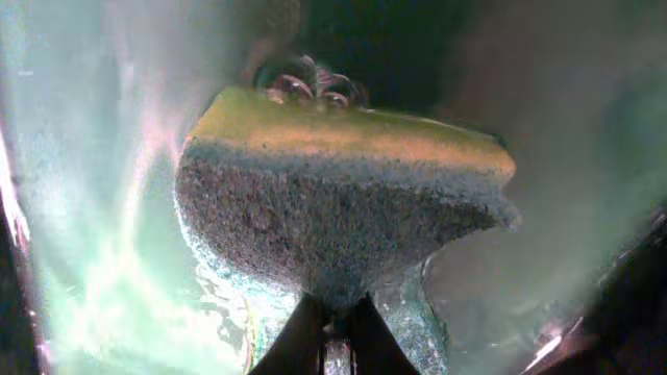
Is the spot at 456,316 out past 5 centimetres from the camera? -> yes
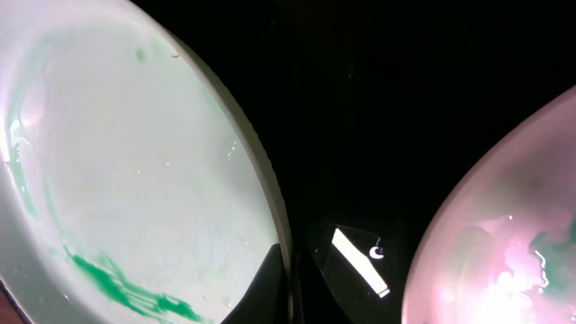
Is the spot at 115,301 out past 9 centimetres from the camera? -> yes
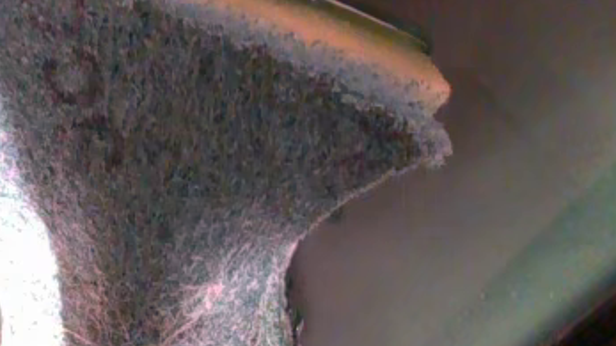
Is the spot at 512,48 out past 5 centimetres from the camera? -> yes
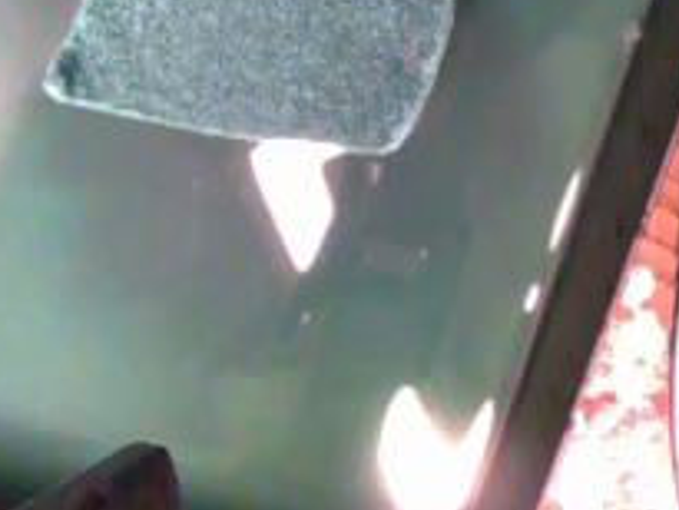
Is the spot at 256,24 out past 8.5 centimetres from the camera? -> yes
